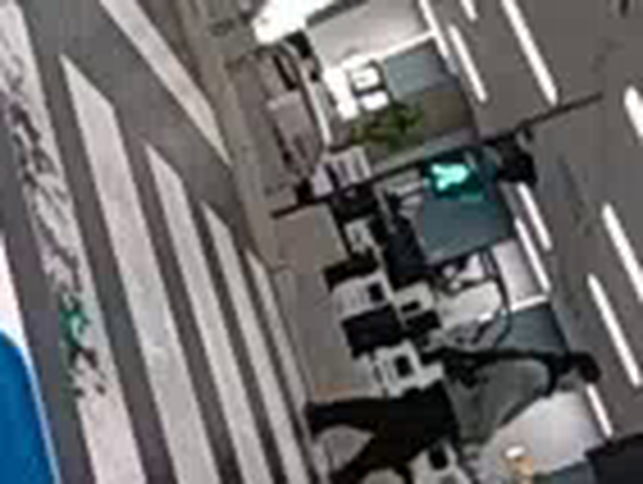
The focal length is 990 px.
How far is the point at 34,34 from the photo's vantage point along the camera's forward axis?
3711mm

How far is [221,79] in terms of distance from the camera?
7511mm

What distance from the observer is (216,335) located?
478.2 centimetres

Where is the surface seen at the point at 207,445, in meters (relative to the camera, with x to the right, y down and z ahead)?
(-0.465, 0.816, 3.933)

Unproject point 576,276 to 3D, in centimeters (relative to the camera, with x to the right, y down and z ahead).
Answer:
(204.6, 30.1, 875.2)

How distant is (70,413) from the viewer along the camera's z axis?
268.0 cm

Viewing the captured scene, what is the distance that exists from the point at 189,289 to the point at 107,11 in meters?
1.646

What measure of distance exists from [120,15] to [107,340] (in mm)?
2831

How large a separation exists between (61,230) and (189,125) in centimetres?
314.1

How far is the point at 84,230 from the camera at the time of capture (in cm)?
342.2

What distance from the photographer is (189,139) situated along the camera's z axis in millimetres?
6050

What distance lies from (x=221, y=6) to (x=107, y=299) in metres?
4.923

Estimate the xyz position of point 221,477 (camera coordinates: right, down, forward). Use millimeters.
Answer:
(-407, 939, 3911)

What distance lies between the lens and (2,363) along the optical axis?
482 millimetres

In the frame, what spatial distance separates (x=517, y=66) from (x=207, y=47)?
7.440 feet

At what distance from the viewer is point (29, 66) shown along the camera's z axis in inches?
138.17

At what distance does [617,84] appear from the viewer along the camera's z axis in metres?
6.852

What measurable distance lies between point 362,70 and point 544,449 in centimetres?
473.8
